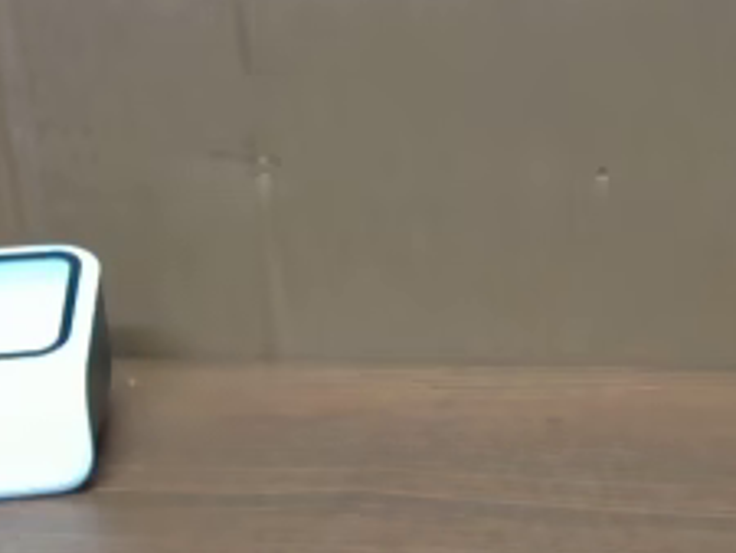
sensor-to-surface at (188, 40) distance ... 23.9 in
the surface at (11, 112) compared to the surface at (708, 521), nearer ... The surface at (708, 521)
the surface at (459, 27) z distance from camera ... 22.7 in
